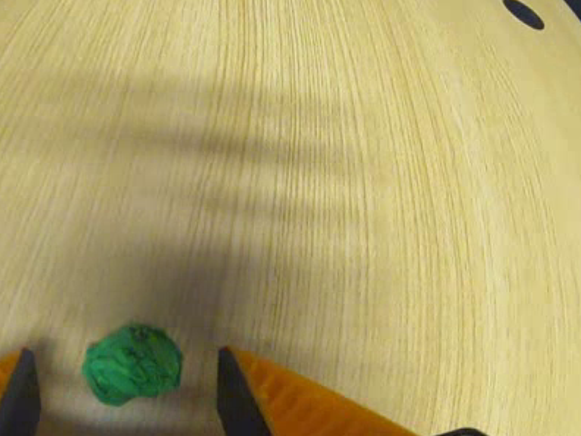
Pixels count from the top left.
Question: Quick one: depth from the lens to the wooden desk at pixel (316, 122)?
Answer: 22.3 cm

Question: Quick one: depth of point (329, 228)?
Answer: 19.9 cm

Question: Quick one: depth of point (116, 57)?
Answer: 20.5 cm

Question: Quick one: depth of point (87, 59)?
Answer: 19.9 cm

